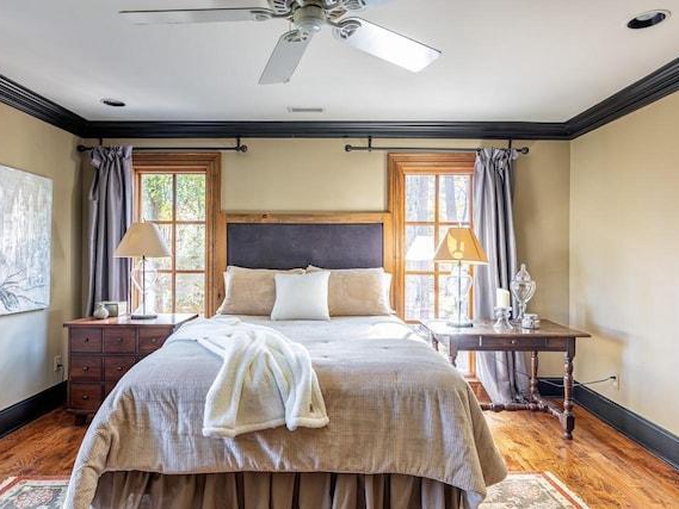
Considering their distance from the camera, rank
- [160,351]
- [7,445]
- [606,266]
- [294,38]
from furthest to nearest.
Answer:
[606,266], [7,445], [160,351], [294,38]

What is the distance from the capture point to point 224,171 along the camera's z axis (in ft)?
14.0

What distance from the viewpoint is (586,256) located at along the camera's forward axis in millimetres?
4011

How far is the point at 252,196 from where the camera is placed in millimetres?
4266

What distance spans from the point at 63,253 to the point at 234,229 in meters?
1.47

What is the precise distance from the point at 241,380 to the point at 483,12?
2075mm

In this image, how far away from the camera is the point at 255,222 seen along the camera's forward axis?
4216mm

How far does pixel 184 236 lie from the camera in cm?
430

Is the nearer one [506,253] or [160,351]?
[160,351]

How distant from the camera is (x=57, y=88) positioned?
3326 mm

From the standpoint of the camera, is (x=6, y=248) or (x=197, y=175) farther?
(x=197, y=175)

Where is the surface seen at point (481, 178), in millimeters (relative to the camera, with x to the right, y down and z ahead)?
(1264, -680, 4170)

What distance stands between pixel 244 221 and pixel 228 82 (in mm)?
1338

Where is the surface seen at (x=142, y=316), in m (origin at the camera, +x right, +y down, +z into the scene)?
(-1.59, 0.50, 3.71)

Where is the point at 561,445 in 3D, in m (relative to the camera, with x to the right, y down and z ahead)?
(1.52, 1.31, 3.22)

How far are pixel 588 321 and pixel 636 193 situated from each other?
1.17 m

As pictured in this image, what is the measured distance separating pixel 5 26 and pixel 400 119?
9.40 ft

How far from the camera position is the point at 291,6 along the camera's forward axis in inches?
72.0

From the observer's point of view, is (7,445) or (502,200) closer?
(7,445)

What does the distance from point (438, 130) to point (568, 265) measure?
5.59 feet

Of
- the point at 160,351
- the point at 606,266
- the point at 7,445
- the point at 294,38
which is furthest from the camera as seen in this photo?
the point at 606,266

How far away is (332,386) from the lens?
2066 millimetres

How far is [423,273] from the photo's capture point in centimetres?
434
